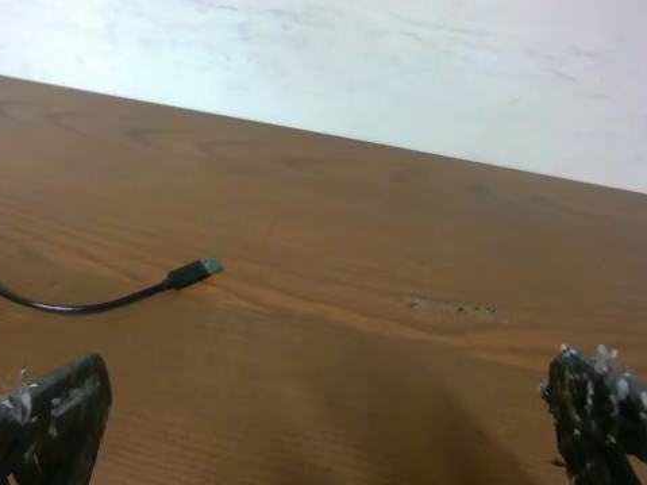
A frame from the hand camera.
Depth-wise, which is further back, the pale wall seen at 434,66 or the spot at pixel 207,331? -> The pale wall seen at 434,66 is farther.
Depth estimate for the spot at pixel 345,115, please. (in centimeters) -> The camera is 56.7 cm from the spot at pixel 345,115.
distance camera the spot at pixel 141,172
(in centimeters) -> Around 44.6 cm.
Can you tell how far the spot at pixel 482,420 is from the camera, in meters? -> Depth: 0.265 m.
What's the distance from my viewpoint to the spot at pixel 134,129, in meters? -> It's about 0.525 m away.
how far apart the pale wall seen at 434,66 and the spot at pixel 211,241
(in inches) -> It comes to 13.4 in.
